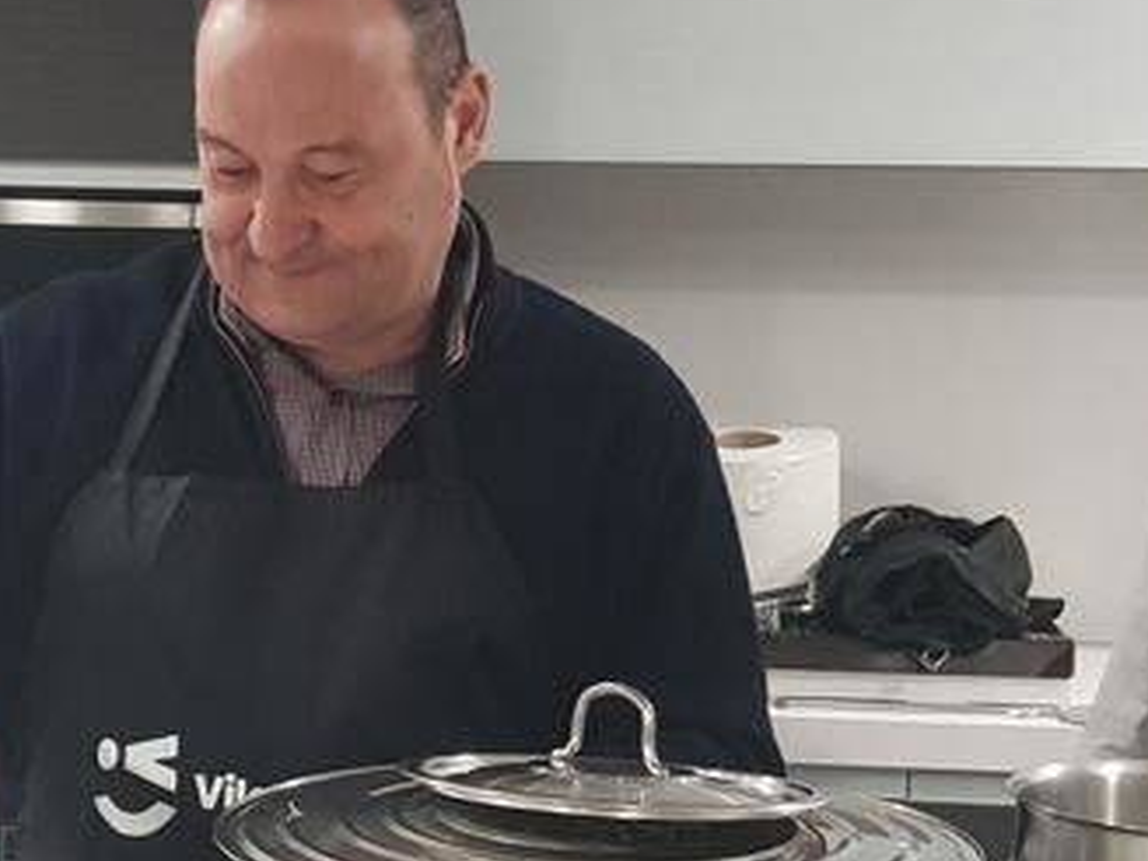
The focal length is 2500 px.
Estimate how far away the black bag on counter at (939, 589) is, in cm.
268.6
